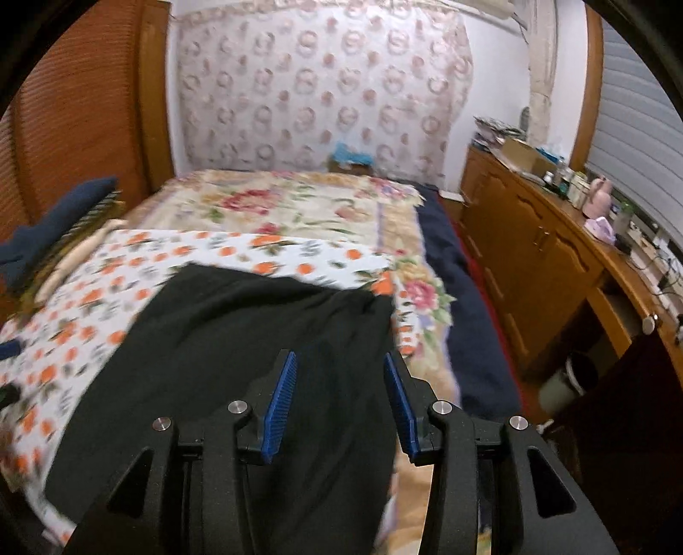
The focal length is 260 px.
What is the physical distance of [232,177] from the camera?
1.11m

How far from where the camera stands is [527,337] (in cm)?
97.9

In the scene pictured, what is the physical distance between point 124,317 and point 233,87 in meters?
1.95

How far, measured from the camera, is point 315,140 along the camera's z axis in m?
1.65

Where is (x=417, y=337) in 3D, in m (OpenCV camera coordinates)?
(0.157, 0.091, 0.506)

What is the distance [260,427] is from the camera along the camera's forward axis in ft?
0.22

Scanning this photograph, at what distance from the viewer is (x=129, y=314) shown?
20.1 cm

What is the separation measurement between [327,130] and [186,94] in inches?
46.56

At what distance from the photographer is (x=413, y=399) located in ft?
0.26

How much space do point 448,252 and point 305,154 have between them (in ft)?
4.68

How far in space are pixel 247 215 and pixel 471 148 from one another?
5.498 feet

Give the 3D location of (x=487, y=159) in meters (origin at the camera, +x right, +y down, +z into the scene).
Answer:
(0.972, -0.864, 1.365)

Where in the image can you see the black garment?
(239,342)

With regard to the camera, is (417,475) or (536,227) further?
(536,227)

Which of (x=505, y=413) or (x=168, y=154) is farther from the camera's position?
(x=168, y=154)

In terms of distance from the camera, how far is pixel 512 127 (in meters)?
1.24

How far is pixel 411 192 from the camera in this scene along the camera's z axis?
1.12m

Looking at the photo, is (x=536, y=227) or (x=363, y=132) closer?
(x=536, y=227)
